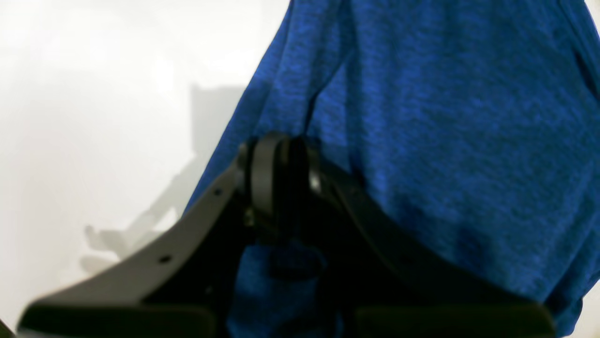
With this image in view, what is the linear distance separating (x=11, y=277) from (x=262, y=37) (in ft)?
0.614

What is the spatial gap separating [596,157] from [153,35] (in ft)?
0.646

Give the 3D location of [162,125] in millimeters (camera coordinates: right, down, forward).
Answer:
(-61, -20, 115)

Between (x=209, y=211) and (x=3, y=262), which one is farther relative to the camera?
(x=3, y=262)

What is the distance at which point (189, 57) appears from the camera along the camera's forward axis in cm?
10.7

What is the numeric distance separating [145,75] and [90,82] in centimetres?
2.4

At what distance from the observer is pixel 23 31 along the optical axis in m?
0.101

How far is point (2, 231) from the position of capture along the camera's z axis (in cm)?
13.0

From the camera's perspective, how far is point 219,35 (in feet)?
0.343

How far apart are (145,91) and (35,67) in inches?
1.79

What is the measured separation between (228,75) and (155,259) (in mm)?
79

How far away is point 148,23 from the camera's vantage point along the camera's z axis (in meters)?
0.103

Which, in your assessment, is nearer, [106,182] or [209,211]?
[209,211]

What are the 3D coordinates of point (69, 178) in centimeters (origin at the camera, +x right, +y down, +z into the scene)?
(-11.1, 0.4, 12.2)

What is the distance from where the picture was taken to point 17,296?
143mm

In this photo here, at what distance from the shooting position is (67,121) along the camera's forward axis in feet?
0.373

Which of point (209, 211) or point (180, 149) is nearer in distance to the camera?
point (209, 211)

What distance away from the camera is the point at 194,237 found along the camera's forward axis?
6.5 cm

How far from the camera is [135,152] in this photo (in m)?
0.119

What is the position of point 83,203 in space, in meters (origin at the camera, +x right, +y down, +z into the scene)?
(-0.107, 0.017, 0.127)

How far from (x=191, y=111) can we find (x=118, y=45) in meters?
0.038
